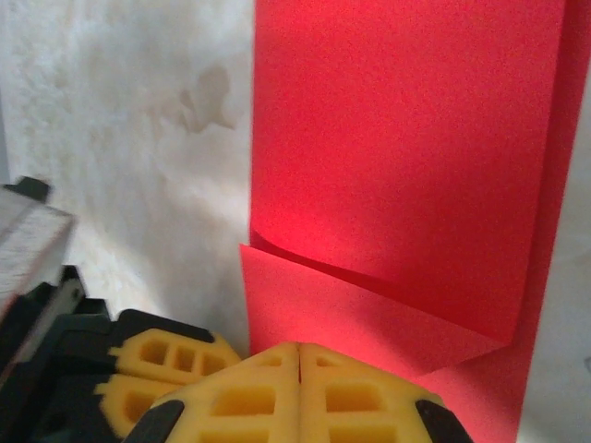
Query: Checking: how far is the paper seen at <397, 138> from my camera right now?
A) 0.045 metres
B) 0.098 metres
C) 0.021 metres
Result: B
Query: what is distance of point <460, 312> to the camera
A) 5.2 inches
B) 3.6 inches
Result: B
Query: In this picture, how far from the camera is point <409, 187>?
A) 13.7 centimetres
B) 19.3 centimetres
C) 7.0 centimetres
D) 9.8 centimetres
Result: D
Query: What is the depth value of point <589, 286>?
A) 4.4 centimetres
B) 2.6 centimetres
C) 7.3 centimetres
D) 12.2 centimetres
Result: C
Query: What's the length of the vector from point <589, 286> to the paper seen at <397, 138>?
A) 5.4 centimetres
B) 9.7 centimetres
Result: A
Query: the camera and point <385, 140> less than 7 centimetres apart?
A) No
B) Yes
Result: A
